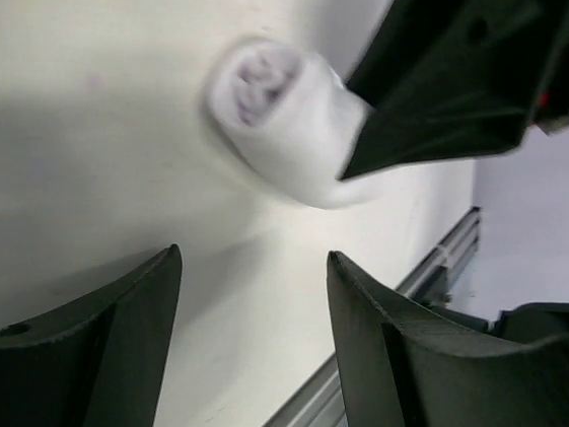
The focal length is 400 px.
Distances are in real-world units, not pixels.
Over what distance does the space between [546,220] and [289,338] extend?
1.613 ft

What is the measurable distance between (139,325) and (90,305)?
1.7 centimetres

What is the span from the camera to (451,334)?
0.248 ft

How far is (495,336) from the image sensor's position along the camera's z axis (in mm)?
351

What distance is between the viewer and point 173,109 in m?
0.142

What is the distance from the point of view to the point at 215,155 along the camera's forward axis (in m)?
0.161

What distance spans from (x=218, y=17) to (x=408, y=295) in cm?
31.5

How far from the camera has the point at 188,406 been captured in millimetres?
169

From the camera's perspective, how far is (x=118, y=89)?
0.123 meters

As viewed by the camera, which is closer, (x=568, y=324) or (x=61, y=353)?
(x=61, y=353)

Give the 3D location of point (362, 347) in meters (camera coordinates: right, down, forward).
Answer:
(0.018, 0.031, 0.093)

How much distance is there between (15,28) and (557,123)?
0.616ft

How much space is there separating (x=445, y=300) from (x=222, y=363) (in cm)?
36.2

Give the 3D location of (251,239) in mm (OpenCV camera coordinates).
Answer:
(-16, 12, 187)

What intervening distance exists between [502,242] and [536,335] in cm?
31.6

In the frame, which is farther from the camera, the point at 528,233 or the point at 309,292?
the point at 528,233

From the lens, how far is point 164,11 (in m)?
0.133

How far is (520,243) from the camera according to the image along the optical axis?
1.928ft

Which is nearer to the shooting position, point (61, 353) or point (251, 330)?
point (61, 353)

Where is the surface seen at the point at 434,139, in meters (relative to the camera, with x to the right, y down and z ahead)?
(0.065, -0.032, 0.173)

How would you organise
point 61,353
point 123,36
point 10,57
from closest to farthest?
point 61,353 < point 10,57 < point 123,36

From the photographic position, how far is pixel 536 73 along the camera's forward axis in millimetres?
141

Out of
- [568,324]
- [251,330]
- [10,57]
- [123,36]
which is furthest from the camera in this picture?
[568,324]
